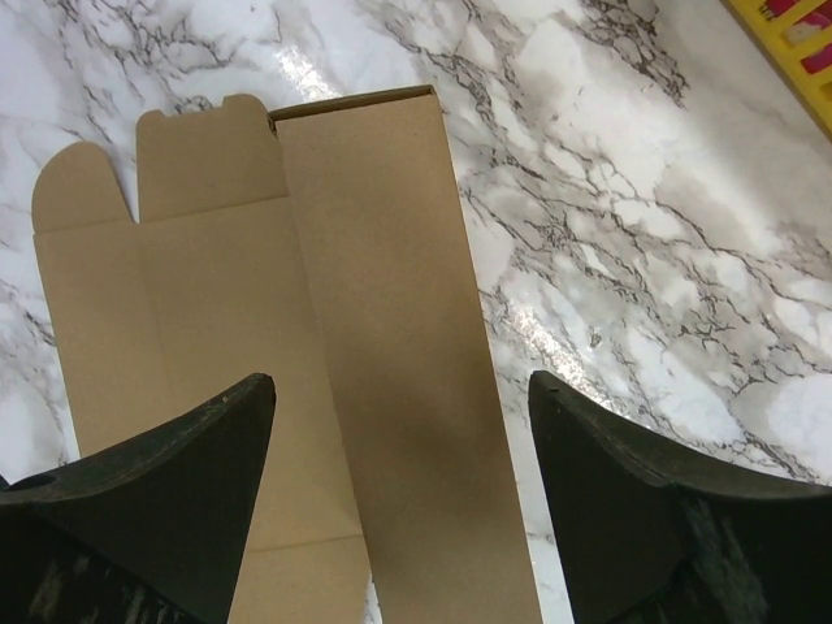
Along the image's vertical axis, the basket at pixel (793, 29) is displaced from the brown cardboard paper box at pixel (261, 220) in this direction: up.
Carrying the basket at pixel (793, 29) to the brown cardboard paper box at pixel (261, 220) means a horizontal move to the left in the frame.
